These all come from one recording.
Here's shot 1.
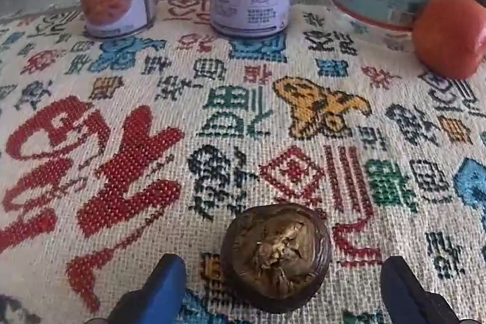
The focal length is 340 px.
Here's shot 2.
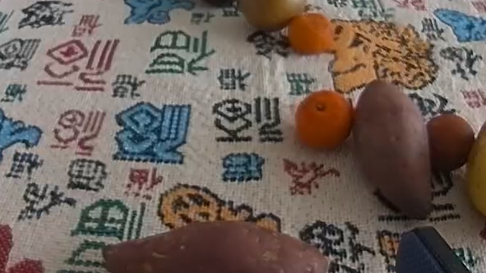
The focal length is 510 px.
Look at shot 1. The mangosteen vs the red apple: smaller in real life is the mangosteen.
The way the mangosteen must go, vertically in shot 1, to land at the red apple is up.
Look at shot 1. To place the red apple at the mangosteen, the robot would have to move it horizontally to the left in the image.
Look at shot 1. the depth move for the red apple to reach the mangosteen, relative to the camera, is closer
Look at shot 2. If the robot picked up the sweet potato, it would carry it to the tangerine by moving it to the right in the frame.
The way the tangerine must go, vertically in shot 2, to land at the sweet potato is down.
